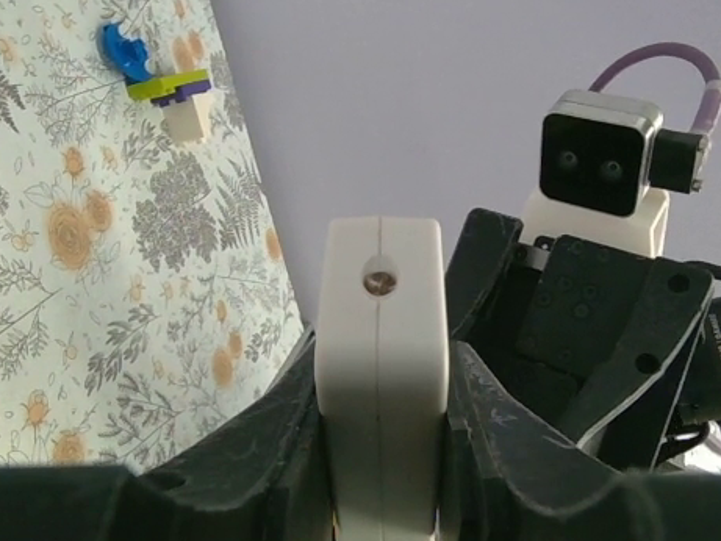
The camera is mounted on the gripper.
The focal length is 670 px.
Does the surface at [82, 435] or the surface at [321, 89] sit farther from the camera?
The surface at [321, 89]
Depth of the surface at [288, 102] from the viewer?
About 80.4 cm
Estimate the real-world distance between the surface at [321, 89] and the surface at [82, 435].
About 49.4 cm
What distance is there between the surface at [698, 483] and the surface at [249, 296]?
About 70.5 cm
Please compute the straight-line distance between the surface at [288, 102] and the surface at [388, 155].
About 13.4 cm
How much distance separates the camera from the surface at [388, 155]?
About 80.4 cm
